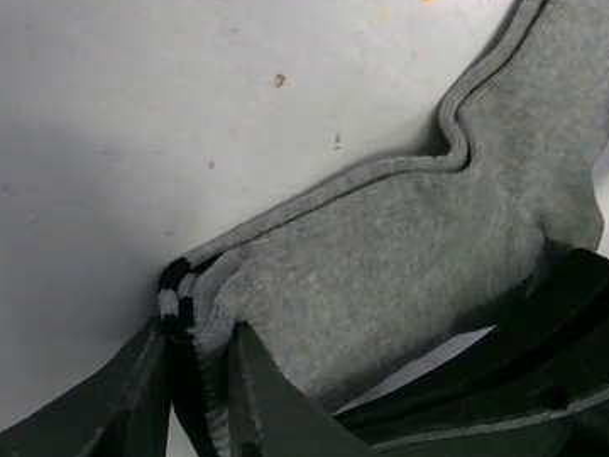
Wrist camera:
Gripper pointing at the light grey sock at x=406, y=251 with under 26 mm of offset from its axis? Yes or no? No
Tell me how far into the scene the light grey sock at x=406, y=251 sits, measured from the camera. I need it in mm. Approximately 181 mm
